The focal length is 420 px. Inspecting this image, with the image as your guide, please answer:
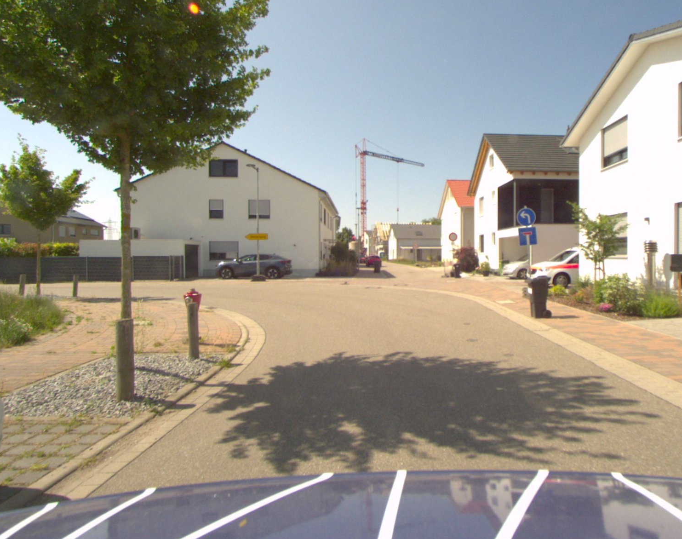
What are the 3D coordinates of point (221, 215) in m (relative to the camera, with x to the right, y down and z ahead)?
(-7.87, -3.74, 30.19)

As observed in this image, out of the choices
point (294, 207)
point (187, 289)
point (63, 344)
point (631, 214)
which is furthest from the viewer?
point (294, 207)

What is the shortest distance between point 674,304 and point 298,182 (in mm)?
24599

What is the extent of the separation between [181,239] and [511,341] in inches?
1051

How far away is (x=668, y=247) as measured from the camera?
9.82m

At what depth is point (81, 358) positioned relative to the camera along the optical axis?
7722 mm

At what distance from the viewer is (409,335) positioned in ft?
28.4

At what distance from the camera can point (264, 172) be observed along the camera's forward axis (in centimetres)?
2980

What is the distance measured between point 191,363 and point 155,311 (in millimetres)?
8082

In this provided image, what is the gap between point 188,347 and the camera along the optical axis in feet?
25.5

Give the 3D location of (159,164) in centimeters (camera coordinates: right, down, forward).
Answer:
(-239, -142, 607)

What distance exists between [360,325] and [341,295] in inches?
284

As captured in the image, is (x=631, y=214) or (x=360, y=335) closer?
(x=360, y=335)

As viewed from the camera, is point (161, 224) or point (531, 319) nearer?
point (531, 319)

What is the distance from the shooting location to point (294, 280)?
25.8m

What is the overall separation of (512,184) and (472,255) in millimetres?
7945

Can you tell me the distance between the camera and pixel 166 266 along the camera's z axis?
25705 mm

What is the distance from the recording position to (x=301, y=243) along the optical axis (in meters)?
29.8

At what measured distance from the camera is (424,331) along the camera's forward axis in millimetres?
9079

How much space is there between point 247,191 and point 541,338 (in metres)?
25.3

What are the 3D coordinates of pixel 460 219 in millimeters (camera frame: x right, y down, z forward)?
(11421, -4702, 38138)

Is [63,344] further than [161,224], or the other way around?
[161,224]

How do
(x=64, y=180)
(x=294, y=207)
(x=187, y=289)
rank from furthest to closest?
(x=294, y=207) → (x=187, y=289) → (x=64, y=180)
